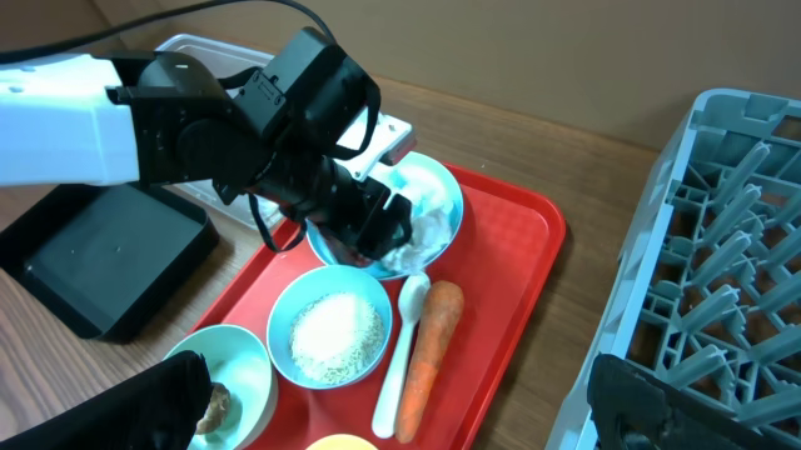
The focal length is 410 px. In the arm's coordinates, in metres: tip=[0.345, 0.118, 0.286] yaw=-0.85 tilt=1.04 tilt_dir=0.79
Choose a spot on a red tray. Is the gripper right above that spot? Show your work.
Red tray: pixel (496, 261)
Going straight down, the gripper lands: below the picture
Offset right in the picture ≈ 0.068 m
Offset up in the picture ≈ 0.190 m
Picture right, in the arm's axes = (cos(yaw), sin(yaw)) = (cos(-0.85), sin(-0.85)) = (0.660, -0.751)
Picture up, in the arm's axes = (-sin(yaw), cos(yaw)) = (0.751, 0.660)
Move = offset right · picture right + offset up · picture up = 0.068 · (0.660, -0.751) + 0.190 · (0.751, 0.660) = (0.188, 0.074) m
Goal = tip + move = (0.345, 0.118) + (0.188, 0.074) = (0.533, 0.192) m
Distance to move = √(0.188² + 0.074²) = 0.202 m
Lined up (within 0.02 m)? 0.202 ≥ 0.02, so no
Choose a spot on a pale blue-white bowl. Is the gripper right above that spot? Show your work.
Pale blue-white bowl: pixel (329, 280)
Going straight down, the gripper lands: below the picture
Offset right in the picture ≈ -0.103 m
Offset up in the picture ≈ 0.163 m
Picture right, in the arm's axes = (cos(yaw), sin(yaw)) = (cos(-0.85), sin(-0.85)) = (0.660, -0.751)
Picture up, in the arm's axes = (-sin(yaw), cos(yaw)) = (0.751, 0.660)
Move = offset right · picture right + offset up · picture up = -0.103 · (0.660, -0.751) + 0.163 · (0.751, 0.660) = (0.054, 0.185) m
Goal = tip + move = (0.345, 0.118) + (0.054, 0.185) = (0.399, 0.303) m
Distance to move = √(0.054² + 0.185²) = 0.193 m
Lined up (within 0.02 m)? 0.193 ≥ 0.02, so no
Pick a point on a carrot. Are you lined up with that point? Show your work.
Carrot: pixel (443, 306)
Going straight down, the gripper lands: below the picture
Offset right in the picture ≈ 0.010 m
Offset up in the picture ≈ 0.126 m
Picture right, in the arm's axes = (cos(yaw), sin(yaw)) = (cos(-0.85), sin(-0.85)) = (0.660, -0.751)
Picture up, in the arm's axes = (-sin(yaw), cos(yaw)) = (0.751, 0.660)
Move = offset right · picture right + offset up · picture up = 0.010 · (0.660, -0.751) + 0.126 · (0.751, 0.660) = (0.101, 0.076) m
Goal = tip + move = (0.345, 0.118) + (0.101, 0.076) = (0.446, 0.194) m
Distance to move = √(0.101² + 0.076²) = 0.126 m
Lined up (within 0.02 m)? 0.126 ≥ 0.02, so no
